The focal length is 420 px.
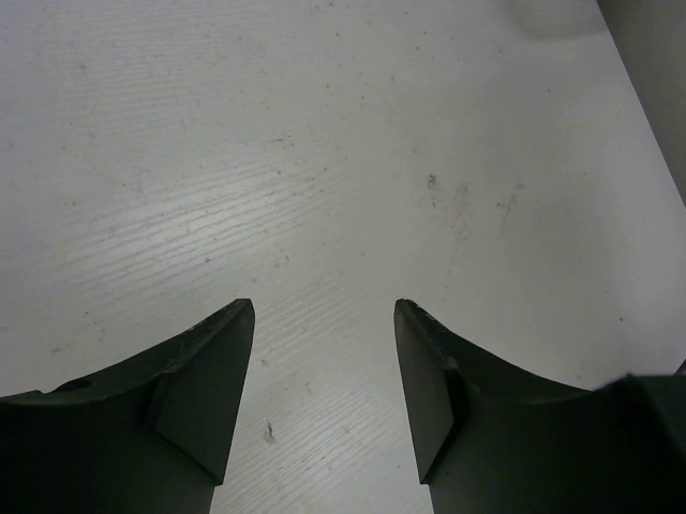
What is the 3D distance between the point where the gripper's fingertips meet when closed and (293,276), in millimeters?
87

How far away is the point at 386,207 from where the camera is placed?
276mm

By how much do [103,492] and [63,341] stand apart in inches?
5.53

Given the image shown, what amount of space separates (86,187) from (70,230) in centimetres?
2.2

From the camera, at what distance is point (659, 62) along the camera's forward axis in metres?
0.512

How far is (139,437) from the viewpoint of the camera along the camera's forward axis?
0.222 feet

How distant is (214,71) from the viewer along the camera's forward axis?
0.769 ft

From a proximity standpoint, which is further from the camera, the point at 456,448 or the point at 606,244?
the point at 606,244

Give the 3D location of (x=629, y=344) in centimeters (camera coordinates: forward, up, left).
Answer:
(39.0, -7.7, -27.8)

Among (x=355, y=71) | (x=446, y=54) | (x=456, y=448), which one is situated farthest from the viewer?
(x=446, y=54)

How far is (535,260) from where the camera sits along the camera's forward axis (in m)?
0.342

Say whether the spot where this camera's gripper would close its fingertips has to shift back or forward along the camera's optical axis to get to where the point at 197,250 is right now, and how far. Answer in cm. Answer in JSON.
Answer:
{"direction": "forward", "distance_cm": 6.2}

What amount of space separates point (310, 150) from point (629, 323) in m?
0.352

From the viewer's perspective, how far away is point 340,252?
0.828ft

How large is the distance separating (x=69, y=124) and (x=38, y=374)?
0.113 metres

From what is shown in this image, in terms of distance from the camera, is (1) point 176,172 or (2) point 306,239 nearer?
(1) point 176,172

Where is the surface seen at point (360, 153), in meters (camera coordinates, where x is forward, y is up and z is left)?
(0.274, 0.072, -0.017)

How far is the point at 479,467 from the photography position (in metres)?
0.064

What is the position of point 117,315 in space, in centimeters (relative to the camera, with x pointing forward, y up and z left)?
(18.8, -2.4, 9.9)

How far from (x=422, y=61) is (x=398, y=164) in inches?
3.78

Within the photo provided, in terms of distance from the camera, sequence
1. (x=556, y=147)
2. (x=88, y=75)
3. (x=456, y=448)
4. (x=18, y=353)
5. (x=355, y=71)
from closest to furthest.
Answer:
1. (x=456, y=448)
2. (x=18, y=353)
3. (x=88, y=75)
4. (x=355, y=71)
5. (x=556, y=147)

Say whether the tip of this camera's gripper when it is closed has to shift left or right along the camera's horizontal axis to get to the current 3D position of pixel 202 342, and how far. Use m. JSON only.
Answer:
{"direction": "left", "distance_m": 0.028}

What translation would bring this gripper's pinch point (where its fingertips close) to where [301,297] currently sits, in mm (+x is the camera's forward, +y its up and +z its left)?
(85, -3, 14)

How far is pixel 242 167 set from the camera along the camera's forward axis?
23.2 centimetres

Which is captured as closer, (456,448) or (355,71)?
(456,448)

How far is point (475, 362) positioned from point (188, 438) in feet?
0.207

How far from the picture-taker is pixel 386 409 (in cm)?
24.7
